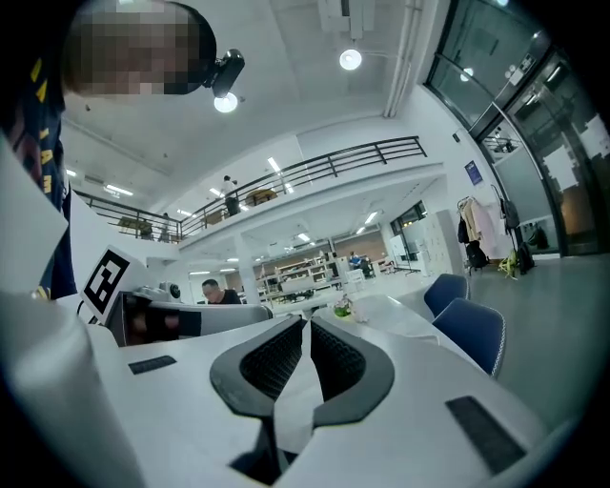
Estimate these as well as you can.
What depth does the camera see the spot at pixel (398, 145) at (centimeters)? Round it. 292 centimeters.
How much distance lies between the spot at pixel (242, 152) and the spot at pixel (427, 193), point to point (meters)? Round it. 5.58 meters.
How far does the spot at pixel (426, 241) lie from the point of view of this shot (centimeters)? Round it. 353 centimeters.
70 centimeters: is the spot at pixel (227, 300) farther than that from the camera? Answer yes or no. Yes.
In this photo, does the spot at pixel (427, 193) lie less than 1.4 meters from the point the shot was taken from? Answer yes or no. No.
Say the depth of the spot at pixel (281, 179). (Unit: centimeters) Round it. 339 centimeters.
